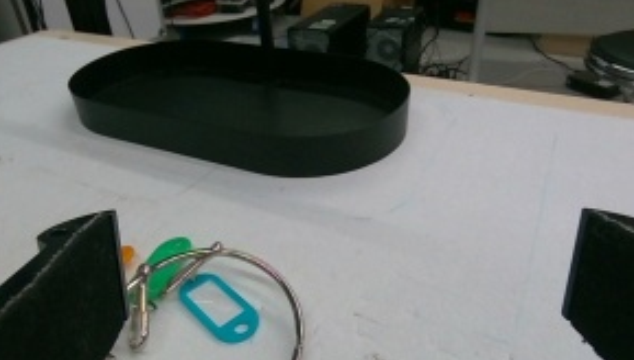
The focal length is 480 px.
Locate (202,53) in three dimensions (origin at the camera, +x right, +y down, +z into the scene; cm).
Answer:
(-11.5, -12.6, 48.1)

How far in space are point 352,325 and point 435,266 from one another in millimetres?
58

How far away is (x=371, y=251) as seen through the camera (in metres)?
0.250

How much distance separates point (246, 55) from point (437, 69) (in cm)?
192.6

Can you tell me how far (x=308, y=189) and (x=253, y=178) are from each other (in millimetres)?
39

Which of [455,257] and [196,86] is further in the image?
[196,86]

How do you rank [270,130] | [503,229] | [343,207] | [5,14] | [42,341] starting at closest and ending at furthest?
[42,341]
[503,229]
[343,207]
[270,130]
[5,14]

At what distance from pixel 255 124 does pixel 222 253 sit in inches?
6.86

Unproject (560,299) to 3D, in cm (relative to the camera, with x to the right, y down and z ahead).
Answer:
(11.1, 5.5, 21.9)

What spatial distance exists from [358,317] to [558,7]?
6.136 ft

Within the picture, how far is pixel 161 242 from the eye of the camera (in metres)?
0.259

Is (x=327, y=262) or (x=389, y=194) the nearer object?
(x=327, y=262)

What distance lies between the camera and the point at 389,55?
1.941 metres

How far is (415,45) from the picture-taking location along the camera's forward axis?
1.984 meters

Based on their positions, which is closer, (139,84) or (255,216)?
(255,216)

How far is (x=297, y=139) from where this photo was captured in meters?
0.299

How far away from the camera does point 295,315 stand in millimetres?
206

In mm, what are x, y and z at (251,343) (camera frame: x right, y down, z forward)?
(-28, 70, 200)

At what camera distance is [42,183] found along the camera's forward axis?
0.316m

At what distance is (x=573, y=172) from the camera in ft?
1.019

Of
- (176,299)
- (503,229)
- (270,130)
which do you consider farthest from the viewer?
(270,130)

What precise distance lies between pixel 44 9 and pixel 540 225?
159.5cm

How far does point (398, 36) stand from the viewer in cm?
188.5
